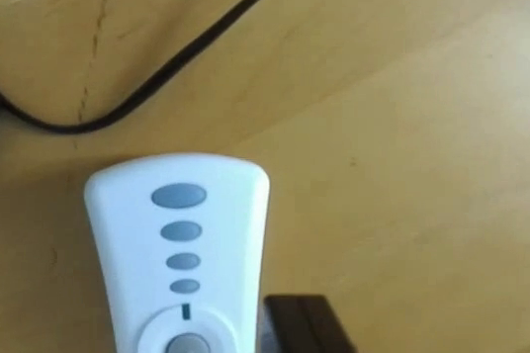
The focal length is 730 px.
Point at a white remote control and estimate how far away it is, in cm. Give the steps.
Location: (176, 205)
Edges: (105, 282), (260, 259)
Span in pixels = √((260 − 105)² + (282 − 259)²) = 157 px
Real span ≈ 5.2 cm
Depth = focal length × real span ÷ span in pixels = 730 × 5.2 ÷ 157 = 24.2 cm
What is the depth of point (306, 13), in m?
0.252
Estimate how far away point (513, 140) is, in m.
0.265
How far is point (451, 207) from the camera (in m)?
0.269
